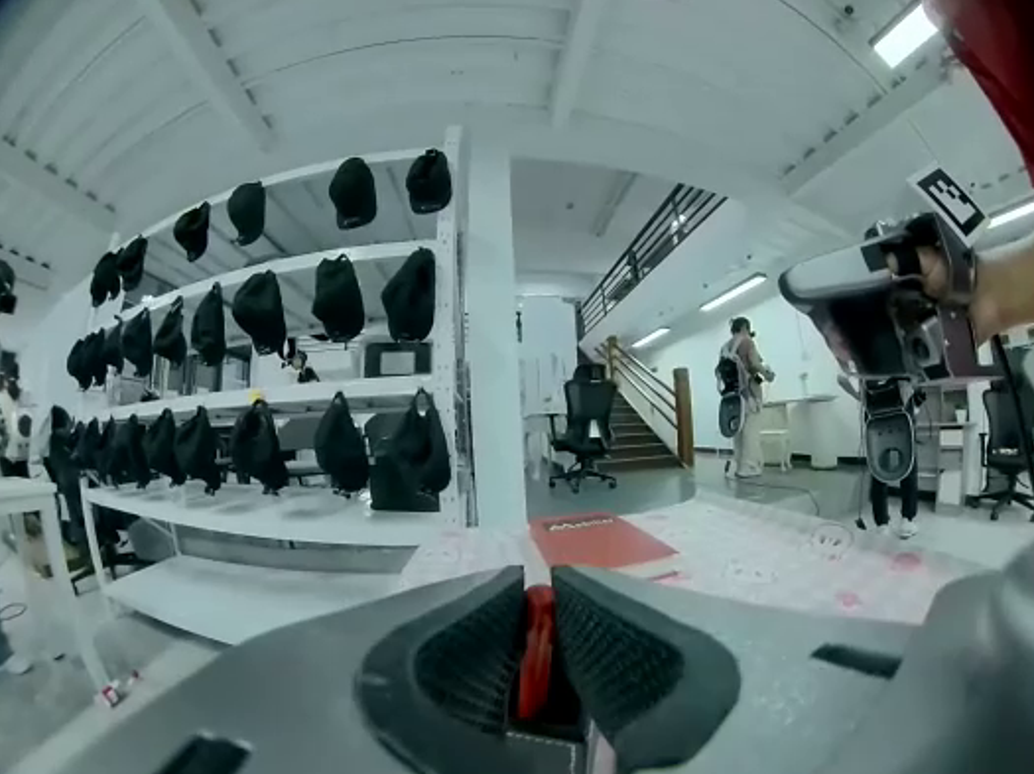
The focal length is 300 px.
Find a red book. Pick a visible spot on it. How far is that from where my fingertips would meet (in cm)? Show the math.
Where the fingertips would meet: pixel (551, 560), depth ≈ 11.0 cm
Red book: pixel (605, 544), depth ≈ 44.3 cm
Forward = object depth − fingertip depth = 44.3 − 11.0 = 33.3 cm
Right of the fingertips ≈ 11.0 cm
Down from the fingertips ≈ 13.8 cm
Distance = √(forward² + right² + down²) = √(33.3² + 11.0² + 13.8²) = 37.7 cm
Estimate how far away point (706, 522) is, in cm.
56.4
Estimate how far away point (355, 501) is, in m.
1.03
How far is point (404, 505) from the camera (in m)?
0.94
